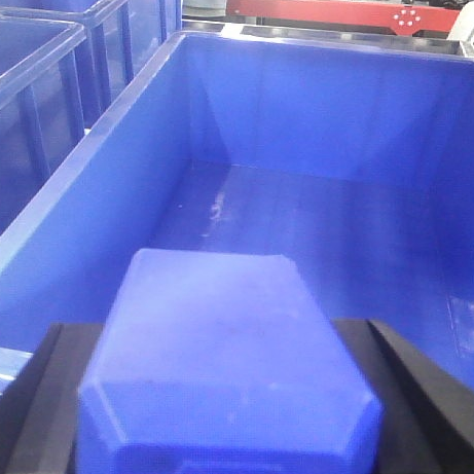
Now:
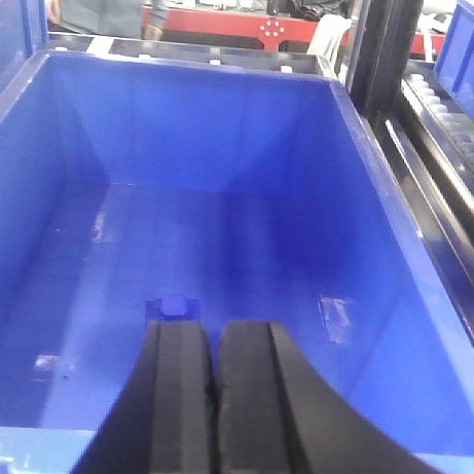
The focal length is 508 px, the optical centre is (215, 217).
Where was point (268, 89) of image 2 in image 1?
[408, 71]
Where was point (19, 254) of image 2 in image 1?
[144, 225]
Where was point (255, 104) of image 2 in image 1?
[391, 87]
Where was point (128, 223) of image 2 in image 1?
[247, 205]
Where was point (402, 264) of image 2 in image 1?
out of view
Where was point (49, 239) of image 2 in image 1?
[172, 214]
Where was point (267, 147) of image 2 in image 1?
[401, 134]
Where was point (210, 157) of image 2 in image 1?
[336, 143]
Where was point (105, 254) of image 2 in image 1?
[223, 233]
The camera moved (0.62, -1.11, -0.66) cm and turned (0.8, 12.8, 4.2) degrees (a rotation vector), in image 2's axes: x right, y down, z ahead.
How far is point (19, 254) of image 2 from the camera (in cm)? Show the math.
Match in image 1: (144, 225)
Lens distortion: small
With the camera's turn undone = (144, 225) rotated by (-0.8, -12.8, -4.2) degrees = (24, 243)
Disparity in y = 243 - 254 = -11 px
Pixels from centre = 243 - 217 = 26 px
Depth = (focal length · move down - pixels from centre · move ahead) / disparity = (508 · (-1.11) - 26 · (-0.66)) / (-11) = (-563.88 - (-17.16)) / (-11) = -546.72 / (-11) = 49.7 cm
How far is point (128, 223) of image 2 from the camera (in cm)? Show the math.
Match in image 1: (247, 205)
Lens distortion: small
With the camera's turn undone = (247, 205) rotated by (-0.8, -12.8, -4.2) degrees = (132, 214)
Disparity in y = 214 - 223 = -9 px, too small to triangulate
Depth by eye ≈ 61.2 cm
